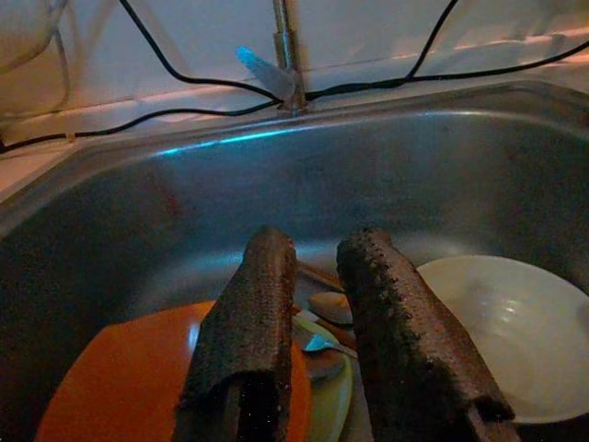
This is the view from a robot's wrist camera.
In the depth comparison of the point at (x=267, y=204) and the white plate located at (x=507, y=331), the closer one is the white plate located at (x=507, y=331).
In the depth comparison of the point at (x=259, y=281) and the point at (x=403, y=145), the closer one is the point at (x=259, y=281).
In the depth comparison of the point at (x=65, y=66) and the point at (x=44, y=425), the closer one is the point at (x=44, y=425).
